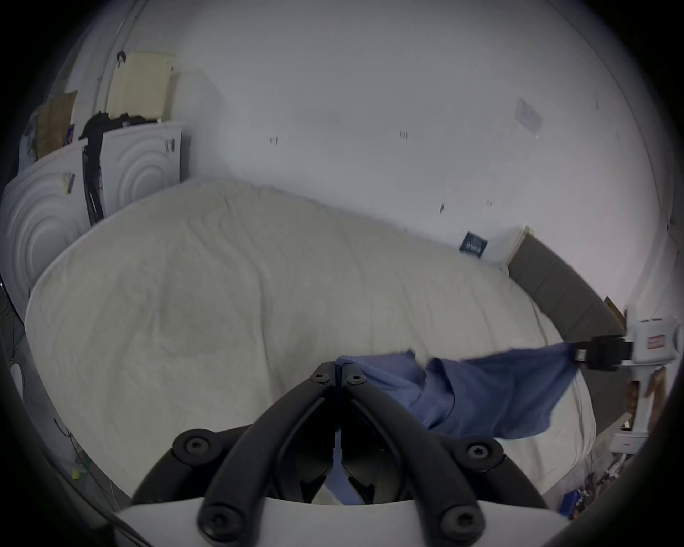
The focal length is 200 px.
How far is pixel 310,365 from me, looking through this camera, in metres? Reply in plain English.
Seen from the camera, pixel 310,365 lies at a depth of 0.296 metres.
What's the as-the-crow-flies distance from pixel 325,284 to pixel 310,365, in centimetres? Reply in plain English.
Straight-line distance, pixel 325,284 to pixel 310,365: 20.7 centimetres.
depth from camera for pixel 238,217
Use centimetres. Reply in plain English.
The estimated depth of pixel 238,217 from the camera is 60.7 centimetres.
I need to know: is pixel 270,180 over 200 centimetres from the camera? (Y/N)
N.
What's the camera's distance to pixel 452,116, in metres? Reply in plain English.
Looking through the camera, pixel 452,116 is about 0.715 metres away.
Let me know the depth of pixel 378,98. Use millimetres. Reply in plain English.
Pixel 378,98 is at a depth of 729 millimetres.
